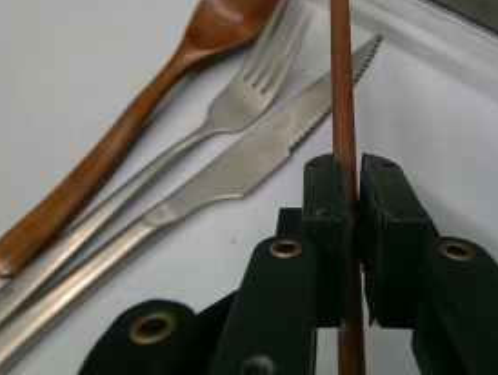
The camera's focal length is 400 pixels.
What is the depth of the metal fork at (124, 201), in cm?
16.0
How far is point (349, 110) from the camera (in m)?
0.108
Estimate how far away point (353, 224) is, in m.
0.094
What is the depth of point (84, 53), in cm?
20.0
